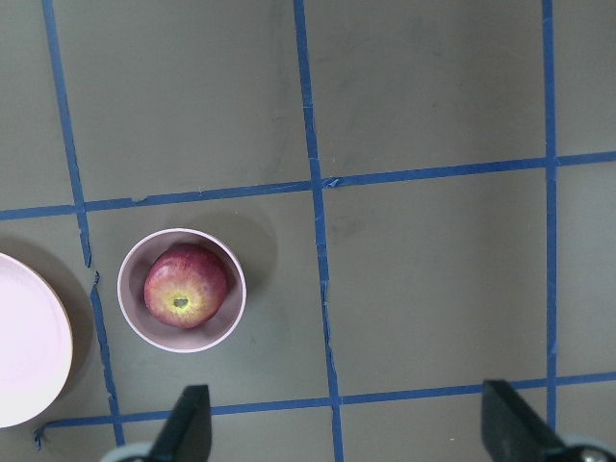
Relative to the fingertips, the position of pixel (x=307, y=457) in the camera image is lower.
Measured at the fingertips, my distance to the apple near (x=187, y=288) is 10.6 inches.
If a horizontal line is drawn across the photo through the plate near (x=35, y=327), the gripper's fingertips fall below it.
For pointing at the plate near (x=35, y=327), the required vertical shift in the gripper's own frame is down.
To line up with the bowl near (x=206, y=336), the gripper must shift left.
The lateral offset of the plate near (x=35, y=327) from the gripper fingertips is 12.1 inches to the left.
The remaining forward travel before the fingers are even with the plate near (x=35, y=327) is 12.0 inches.
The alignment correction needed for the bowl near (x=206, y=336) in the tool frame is 4.6 inches to the left and 2.9 inches down.
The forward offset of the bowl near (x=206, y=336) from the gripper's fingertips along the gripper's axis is 10.7 inches.
